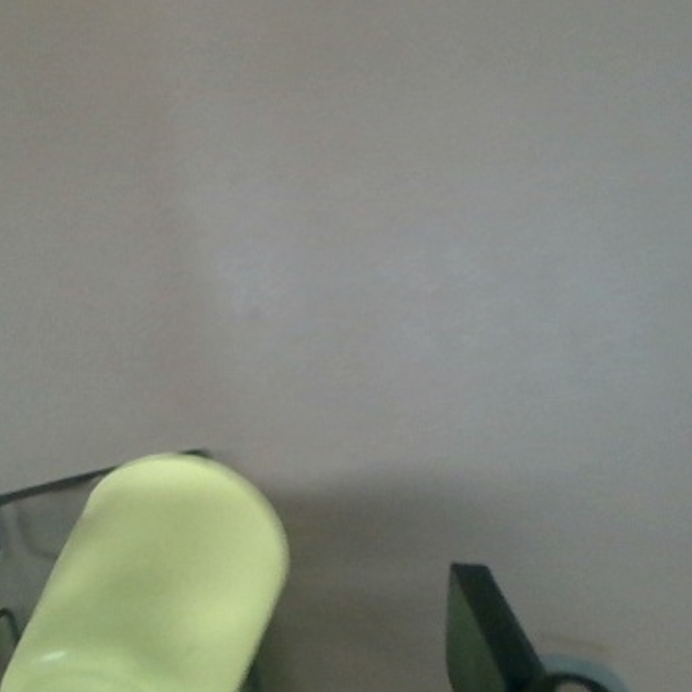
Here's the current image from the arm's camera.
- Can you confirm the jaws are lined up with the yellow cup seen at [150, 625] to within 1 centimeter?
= Nope.
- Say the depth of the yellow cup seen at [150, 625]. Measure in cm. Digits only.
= 17.1
